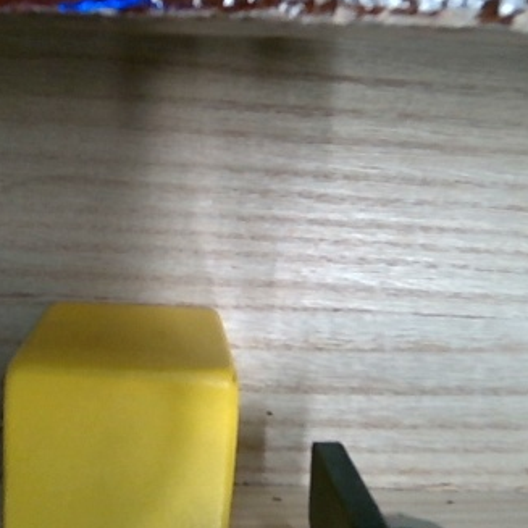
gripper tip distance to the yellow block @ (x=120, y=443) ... 35mm
